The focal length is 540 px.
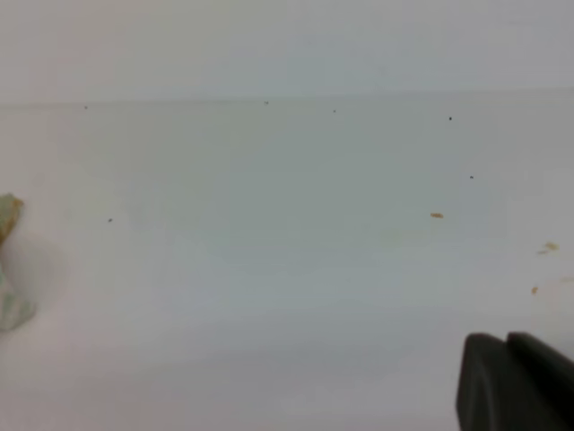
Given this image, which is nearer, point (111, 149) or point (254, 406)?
point (254, 406)

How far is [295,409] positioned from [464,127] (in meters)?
0.37

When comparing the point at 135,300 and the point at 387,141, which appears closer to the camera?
the point at 135,300

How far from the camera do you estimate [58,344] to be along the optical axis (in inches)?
13.74

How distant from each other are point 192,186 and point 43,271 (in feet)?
0.46

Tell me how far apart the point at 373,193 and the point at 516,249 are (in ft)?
0.40

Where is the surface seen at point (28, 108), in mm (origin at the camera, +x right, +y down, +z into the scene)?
(-250, -124, 552)

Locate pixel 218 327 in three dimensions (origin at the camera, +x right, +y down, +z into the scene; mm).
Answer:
(-39, 63, 360)

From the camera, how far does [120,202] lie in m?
0.45

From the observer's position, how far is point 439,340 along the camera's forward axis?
36.2cm

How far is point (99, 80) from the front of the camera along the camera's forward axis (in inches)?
22.36

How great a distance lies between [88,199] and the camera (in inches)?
17.79

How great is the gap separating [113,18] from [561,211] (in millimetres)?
453

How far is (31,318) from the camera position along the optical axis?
1.194 feet

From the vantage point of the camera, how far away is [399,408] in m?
0.32

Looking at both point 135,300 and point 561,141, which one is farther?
point 561,141

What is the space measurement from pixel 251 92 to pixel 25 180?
0.25 metres

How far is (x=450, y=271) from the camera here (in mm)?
412

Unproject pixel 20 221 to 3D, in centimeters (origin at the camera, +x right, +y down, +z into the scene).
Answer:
(-20.1, -0.8, 42.9)

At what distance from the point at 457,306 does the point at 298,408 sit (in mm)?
143

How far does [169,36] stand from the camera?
55.3cm
